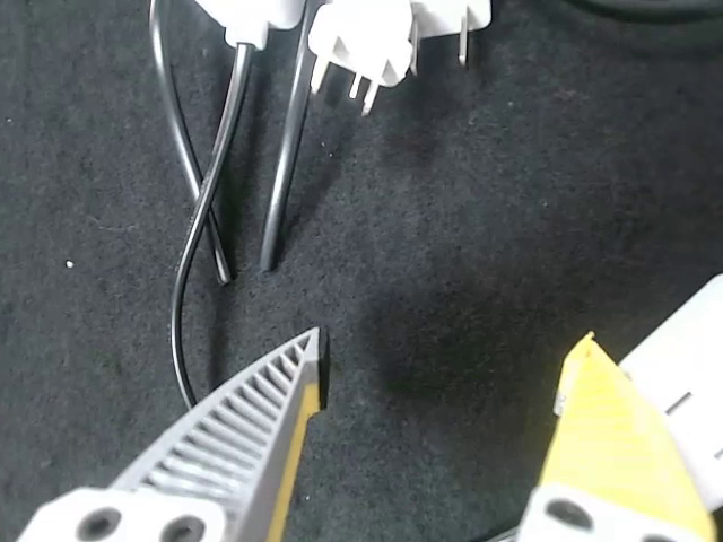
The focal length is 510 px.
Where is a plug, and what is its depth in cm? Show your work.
Pixel: (359, 36)
Edges: (318, 58), (410, 58)
Span in pixels = 410 - 318 = 92 px
Actual span ≈ 2.3 cm
Depth = focal length · actual span / span in pixels = 510 · 2.3 / 92 = 12.8 cm
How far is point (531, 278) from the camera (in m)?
0.133
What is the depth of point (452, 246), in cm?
13.9
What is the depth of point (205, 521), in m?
0.069
